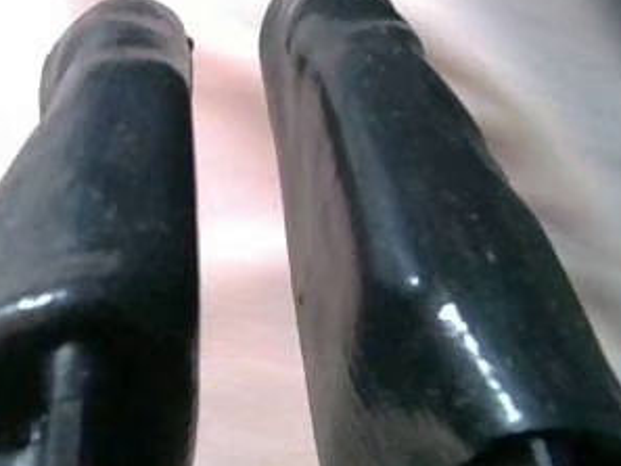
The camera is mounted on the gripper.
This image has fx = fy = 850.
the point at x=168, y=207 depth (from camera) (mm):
60
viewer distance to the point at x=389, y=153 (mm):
63
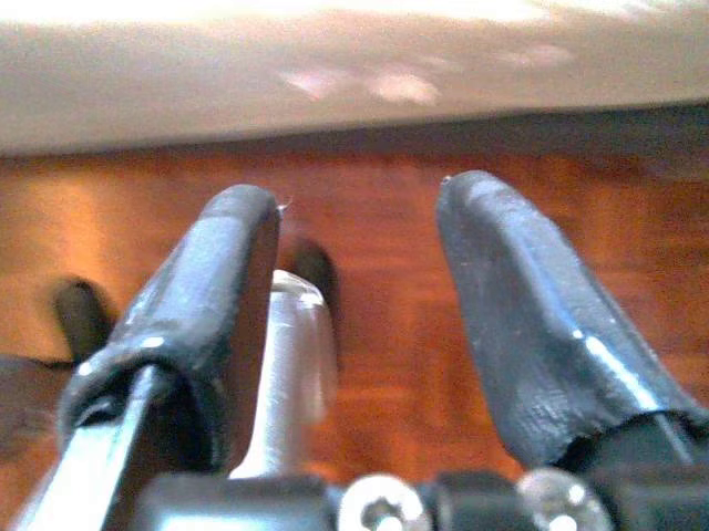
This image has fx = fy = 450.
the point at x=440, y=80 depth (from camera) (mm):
344
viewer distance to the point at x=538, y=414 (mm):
61
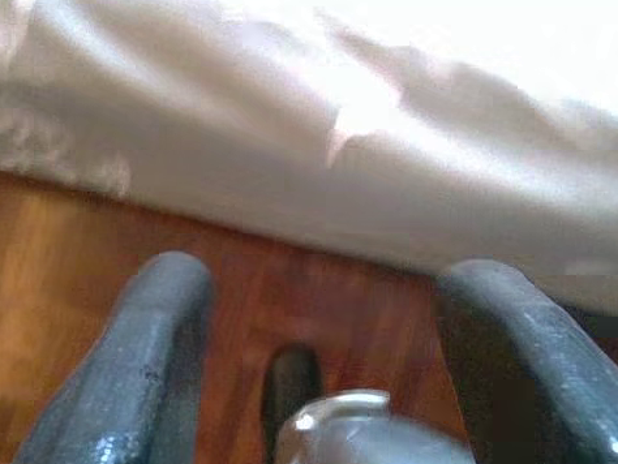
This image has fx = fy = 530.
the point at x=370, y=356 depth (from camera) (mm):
656
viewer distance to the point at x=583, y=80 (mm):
255
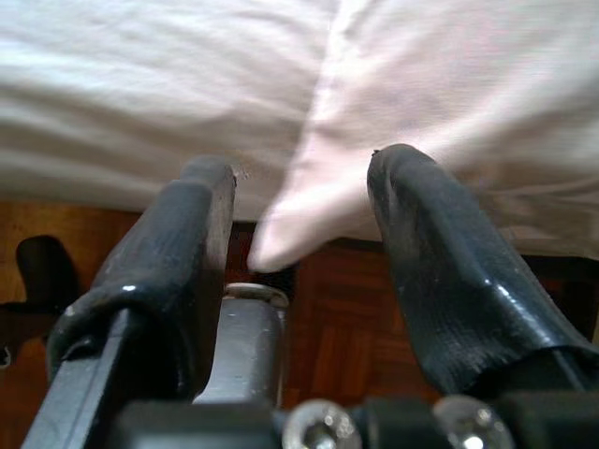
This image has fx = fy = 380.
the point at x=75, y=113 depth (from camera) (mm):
237
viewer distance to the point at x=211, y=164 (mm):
90
